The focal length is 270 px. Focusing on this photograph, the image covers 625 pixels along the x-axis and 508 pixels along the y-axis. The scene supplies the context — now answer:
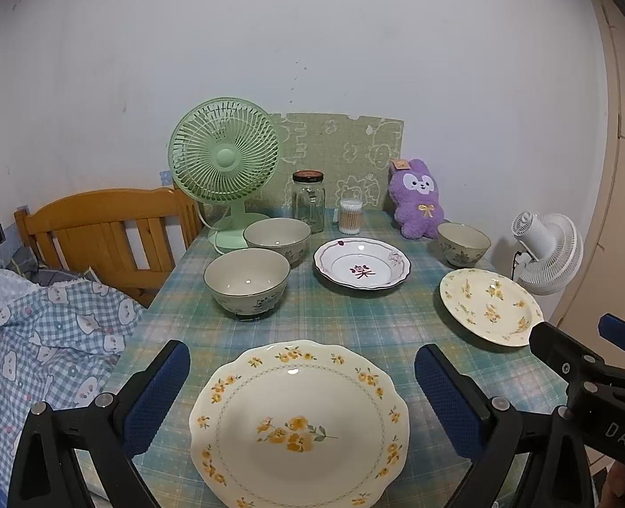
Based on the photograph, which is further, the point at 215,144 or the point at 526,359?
the point at 215,144

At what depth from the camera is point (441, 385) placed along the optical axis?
3.28 inches

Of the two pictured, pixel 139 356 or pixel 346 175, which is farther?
pixel 346 175

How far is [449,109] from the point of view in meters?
0.625

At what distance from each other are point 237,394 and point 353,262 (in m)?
0.341

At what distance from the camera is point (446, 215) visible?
0.786m

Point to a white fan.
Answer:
[549, 252]

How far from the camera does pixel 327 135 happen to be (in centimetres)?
66.8

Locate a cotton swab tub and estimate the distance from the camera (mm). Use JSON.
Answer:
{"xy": [350, 217], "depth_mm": 637}

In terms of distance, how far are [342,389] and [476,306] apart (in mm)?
293

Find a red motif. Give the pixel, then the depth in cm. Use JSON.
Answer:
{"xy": [361, 263], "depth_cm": 52.8}

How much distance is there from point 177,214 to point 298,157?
1.246 feet

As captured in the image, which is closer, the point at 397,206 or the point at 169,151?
the point at 169,151

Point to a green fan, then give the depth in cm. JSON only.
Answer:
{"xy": [225, 163], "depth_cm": 45.2}

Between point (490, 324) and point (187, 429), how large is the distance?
0.460 metres

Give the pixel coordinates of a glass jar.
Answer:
(307, 201)

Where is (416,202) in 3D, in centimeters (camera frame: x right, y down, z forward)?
(25.8, -12.7, 63.1)

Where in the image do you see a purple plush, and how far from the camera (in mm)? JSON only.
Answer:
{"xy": [417, 201], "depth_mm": 631}

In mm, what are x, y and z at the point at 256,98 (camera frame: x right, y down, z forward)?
(-139, -402, 607)

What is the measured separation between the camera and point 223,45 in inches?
20.60

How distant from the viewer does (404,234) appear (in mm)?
648

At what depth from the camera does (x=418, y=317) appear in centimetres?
40.2

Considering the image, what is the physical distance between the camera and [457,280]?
441mm
